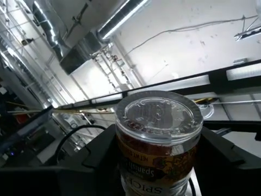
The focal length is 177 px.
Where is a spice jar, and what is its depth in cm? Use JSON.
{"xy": [157, 142], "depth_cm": 7.1}
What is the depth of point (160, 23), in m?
1.92
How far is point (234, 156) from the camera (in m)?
0.06
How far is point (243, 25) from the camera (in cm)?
153.3
